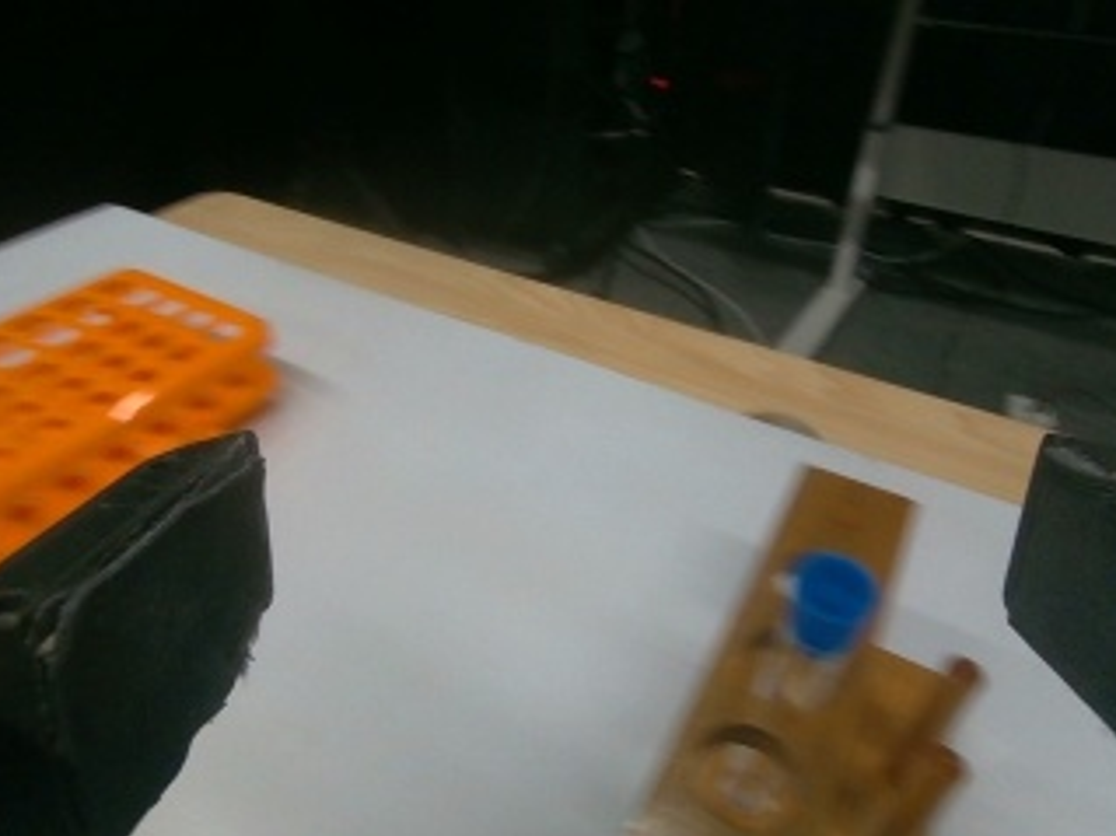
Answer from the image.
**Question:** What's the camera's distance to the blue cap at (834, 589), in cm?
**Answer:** 15 cm from the camera.

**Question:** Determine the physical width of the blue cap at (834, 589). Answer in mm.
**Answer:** Best guess: 16 mm.

